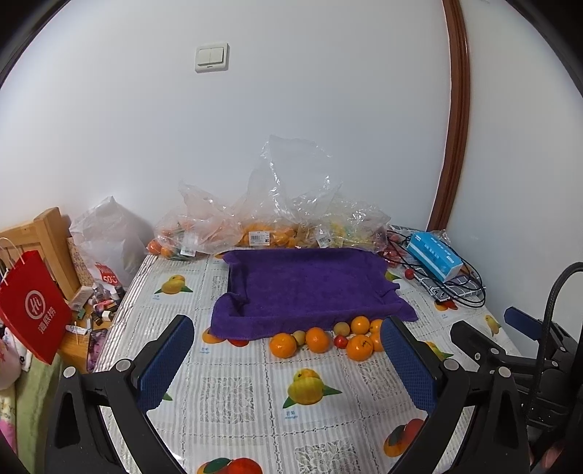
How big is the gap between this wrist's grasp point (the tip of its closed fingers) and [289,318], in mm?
233

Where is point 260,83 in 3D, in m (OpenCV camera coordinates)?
(-0.071, -0.446, 0.462)

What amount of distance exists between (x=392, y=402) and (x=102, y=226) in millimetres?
741

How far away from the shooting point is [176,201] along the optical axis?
60.6 cm

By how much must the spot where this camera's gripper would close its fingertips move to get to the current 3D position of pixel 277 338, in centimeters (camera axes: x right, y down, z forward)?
(-1.6, 9.5, 19.5)

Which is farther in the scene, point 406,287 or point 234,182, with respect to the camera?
point 234,182

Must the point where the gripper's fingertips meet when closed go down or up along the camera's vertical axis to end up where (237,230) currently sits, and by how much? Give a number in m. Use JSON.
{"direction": "up", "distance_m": 0.082}

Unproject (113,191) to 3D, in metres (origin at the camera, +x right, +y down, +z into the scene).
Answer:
(-0.563, -0.199, 0.543)

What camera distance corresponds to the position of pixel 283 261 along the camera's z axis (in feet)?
1.726

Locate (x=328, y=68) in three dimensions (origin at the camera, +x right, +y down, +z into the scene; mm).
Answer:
(110, -505, 450)

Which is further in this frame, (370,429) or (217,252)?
(217,252)

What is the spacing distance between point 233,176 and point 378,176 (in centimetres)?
44.5

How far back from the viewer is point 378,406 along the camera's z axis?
248mm

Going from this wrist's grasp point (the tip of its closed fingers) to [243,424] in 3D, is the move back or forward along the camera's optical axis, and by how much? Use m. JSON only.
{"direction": "forward", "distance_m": 0.096}

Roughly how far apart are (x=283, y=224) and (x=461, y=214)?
0.637 meters

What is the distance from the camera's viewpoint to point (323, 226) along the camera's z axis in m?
0.541

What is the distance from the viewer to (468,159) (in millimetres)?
536

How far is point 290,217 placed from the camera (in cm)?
40.4

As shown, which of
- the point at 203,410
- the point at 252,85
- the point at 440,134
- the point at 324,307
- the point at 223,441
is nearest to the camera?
the point at 223,441

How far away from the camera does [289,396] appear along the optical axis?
0.268 meters

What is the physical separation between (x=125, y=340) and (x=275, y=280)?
33.2 cm

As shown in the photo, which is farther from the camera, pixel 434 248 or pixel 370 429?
pixel 434 248

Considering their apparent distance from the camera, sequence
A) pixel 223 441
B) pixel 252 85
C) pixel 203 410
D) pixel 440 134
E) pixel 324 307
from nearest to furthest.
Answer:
pixel 223 441
pixel 203 410
pixel 324 307
pixel 252 85
pixel 440 134

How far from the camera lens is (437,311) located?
408 mm

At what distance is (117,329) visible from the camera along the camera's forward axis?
0.319 m

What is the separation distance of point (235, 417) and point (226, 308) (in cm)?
17.8

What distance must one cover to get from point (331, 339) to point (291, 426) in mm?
167
